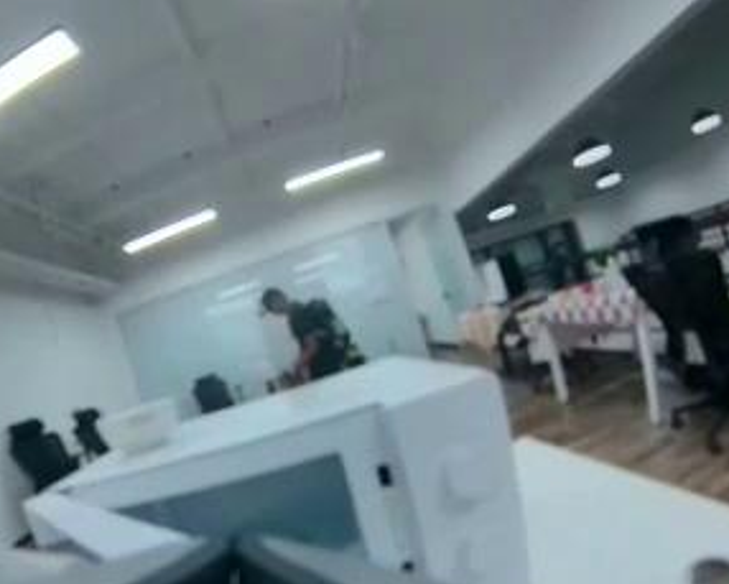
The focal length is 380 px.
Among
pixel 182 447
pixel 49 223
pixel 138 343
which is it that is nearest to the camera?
pixel 182 447

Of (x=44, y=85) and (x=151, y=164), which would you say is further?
(x=151, y=164)

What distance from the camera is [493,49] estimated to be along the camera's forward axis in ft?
12.34

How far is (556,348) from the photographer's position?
10.319 ft

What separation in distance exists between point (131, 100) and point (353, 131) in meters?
3.14

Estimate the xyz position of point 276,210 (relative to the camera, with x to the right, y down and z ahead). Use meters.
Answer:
(-1.272, -1.254, 5.721)

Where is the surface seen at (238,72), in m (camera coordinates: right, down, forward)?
(-1.156, -2.317, 3.653)

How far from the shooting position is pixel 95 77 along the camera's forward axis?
2676 millimetres

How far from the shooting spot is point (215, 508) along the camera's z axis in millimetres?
517

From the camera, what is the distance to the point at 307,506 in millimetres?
532

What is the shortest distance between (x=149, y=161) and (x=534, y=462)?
509.7cm

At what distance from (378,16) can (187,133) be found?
2.48 metres

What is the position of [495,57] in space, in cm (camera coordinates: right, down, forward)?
(142.0, -233.5, 380.1)

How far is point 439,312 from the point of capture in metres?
5.99

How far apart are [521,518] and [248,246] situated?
5.64 meters

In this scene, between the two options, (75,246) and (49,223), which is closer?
(49,223)

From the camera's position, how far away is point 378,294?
18.893 feet

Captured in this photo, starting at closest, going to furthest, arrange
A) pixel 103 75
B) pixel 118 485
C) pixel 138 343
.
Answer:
pixel 118 485, pixel 103 75, pixel 138 343

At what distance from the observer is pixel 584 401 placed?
295.7 centimetres

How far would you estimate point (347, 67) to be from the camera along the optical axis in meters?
4.12

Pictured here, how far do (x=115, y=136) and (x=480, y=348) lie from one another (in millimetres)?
4834

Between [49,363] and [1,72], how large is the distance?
3.47 metres

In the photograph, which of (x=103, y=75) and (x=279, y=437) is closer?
(x=279, y=437)
